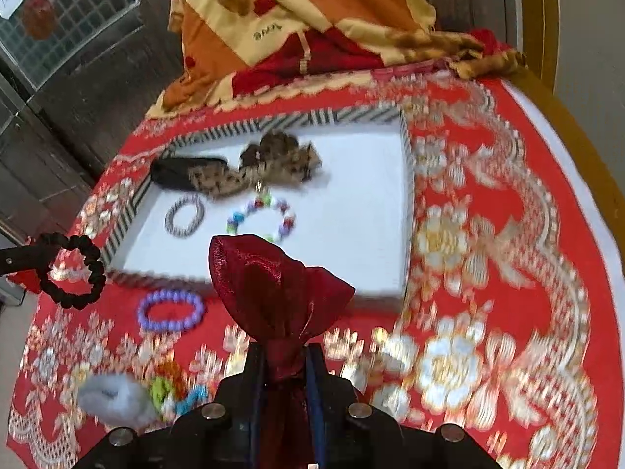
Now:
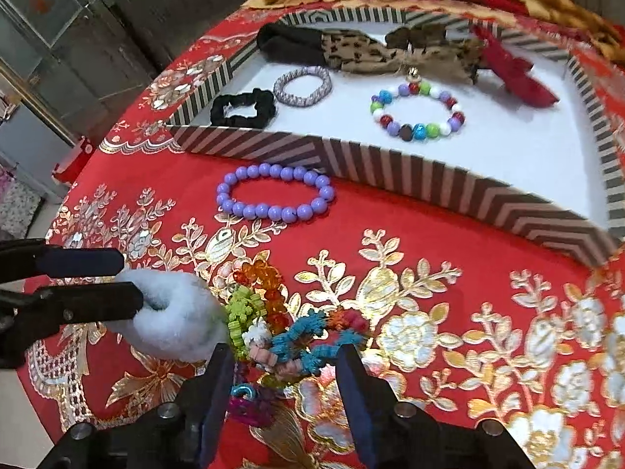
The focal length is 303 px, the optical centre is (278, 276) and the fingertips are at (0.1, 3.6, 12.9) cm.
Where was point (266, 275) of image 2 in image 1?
[172, 368]
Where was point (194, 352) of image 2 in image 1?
[138, 420]
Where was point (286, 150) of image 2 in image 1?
[170, 284]
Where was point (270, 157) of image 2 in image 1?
[165, 287]
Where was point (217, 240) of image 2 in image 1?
[143, 348]
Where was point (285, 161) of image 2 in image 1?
[174, 288]
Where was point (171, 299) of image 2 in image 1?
[119, 390]
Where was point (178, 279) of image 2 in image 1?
[121, 380]
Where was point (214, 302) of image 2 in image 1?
[143, 389]
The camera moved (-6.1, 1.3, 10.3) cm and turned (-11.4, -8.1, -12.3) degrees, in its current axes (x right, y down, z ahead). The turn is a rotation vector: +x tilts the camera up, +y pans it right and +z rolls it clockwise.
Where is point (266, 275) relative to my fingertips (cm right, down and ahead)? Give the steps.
In image 1: (172, 368)
Lens distortion: too large to triangulate
Estimated depth ≈ 16.8 cm
Right of the camera = (x - centre x) · depth / focal length = (266 - 278) · 16.8 / 303 = -0.7 cm
Down from the camera = (y - centre y) · depth / focal length = (275 - 276) · 16.8 / 303 = -0.1 cm
Offset = (right, down, depth) - fingertips = (-0.7, -0.1, 16.8) - (0.1, 3.6, 12.9) = (-0.8, -3.7, 3.9) cm
Between the fingers? no
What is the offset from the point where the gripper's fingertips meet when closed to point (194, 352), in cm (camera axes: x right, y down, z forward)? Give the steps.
In image 1: (138, 420)
Lens distortion: too large to triangulate
Estimated depth ≈ 14.3 cm
Right of the camera ≈ -4.2 cm
Down from the camera ≈ 3.8 cm
Offset = (right, down, depth) - fingertips = (-4.2, 3.8, 14.3) - (0.1, 3.6, 12.9) = (-4.3, 0.2, 1.4) cm
Between the fingers? maybe
